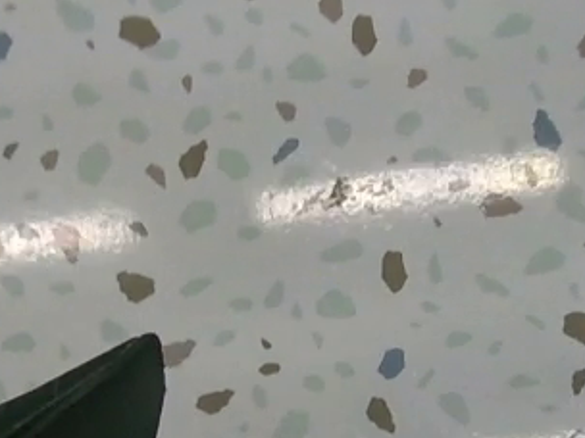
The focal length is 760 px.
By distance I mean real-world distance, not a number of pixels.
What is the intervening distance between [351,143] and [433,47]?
64 millimetres

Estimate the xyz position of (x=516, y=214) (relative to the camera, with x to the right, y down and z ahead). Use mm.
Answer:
(111, -3, 367)

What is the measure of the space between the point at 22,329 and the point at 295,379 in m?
0.138

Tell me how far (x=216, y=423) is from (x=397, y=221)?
13.4 centimetres

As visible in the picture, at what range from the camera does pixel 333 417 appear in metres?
0.368

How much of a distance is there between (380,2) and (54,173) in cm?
18.3

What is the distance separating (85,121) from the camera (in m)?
0.395

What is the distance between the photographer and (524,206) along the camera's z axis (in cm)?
36.6

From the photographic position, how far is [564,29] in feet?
1.219

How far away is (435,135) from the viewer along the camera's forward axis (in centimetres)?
37.5

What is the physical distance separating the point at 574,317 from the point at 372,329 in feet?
0.329

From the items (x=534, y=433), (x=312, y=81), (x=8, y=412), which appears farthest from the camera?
(x=312, y=81)

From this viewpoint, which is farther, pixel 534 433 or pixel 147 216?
pixel 147 216

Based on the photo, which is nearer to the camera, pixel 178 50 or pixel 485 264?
pixel 485 264

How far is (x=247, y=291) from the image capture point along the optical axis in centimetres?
37.9

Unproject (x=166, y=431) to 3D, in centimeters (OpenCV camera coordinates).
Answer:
(-6.1, 10.5, 37.7)

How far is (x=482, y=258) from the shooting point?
1.203ft

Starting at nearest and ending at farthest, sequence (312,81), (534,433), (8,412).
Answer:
(8,412)
(534,433)
(312,81)

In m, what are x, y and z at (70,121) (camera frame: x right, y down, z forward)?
(-0.109, -0.048, 0.396)

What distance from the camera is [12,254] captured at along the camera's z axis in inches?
15.50

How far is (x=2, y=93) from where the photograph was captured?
402 mm

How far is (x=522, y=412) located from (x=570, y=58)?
0.585 feet
